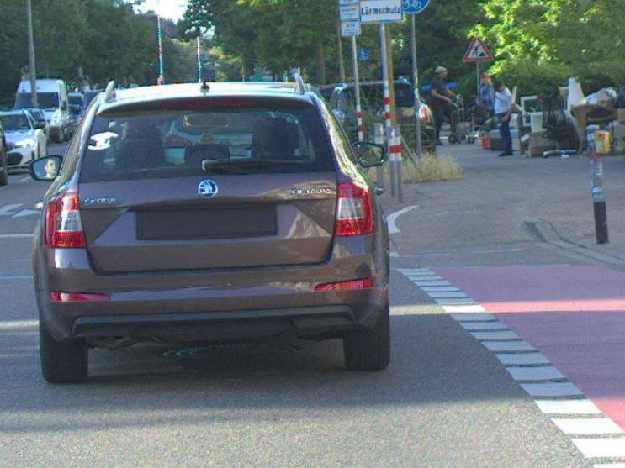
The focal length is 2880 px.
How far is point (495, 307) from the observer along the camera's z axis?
1817 cm

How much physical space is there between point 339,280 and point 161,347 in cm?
86

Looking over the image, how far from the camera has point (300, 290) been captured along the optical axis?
12953mm

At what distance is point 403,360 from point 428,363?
0.94 m

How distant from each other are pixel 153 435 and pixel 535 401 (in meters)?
1.86

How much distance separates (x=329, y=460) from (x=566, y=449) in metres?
0.94

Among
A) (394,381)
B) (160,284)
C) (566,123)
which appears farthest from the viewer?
(566,123)

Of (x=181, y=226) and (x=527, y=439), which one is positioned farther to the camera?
(x=181, y=226)

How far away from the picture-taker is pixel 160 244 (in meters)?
13.0

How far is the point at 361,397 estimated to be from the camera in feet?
43.5

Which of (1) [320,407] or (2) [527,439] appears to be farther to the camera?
(1) [320,407]

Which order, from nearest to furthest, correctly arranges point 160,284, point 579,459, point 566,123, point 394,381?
point 579,459
point 160,284
point 394,381
point 566,123

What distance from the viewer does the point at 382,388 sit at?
13719mm

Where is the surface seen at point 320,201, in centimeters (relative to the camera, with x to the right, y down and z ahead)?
(3, -14, 1295)

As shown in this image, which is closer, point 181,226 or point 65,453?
point 65,453

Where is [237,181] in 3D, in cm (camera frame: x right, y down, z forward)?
(-33, -23, 1290)

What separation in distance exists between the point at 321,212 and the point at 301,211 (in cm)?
13

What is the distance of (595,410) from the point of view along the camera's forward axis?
1260 centimetres

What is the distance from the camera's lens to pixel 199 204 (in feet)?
42.4

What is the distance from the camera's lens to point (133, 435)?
1212cm

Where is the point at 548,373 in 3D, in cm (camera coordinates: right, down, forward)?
(115, 67, 1404)

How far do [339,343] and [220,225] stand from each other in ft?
2.61

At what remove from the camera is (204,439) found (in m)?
12.0
